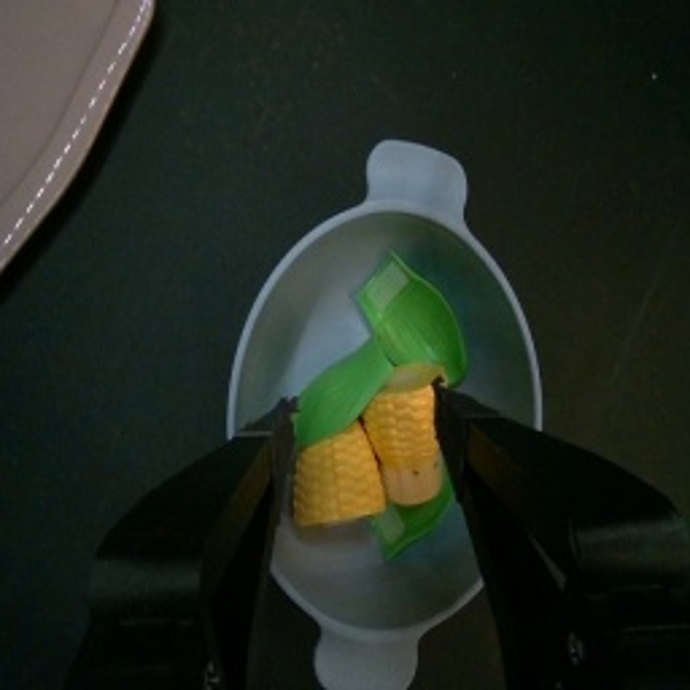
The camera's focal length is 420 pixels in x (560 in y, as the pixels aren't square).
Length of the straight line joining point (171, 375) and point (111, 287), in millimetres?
34 millimetres
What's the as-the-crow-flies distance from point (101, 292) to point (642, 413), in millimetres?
It comes to 234 millimetres.
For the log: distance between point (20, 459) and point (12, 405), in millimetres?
Estimated: 16 millimetres.
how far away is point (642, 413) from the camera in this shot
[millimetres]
Roughly 189 millimetres from the viewpoint.
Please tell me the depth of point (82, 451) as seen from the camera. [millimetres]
The depth is 161 millimetres.
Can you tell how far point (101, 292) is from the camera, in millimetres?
Its depth is about 162 millimetres.
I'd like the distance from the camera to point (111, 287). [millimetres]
About 162 millimetres from the camera.
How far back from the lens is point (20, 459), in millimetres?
The camera is 158 millimetres from point (20, 459).
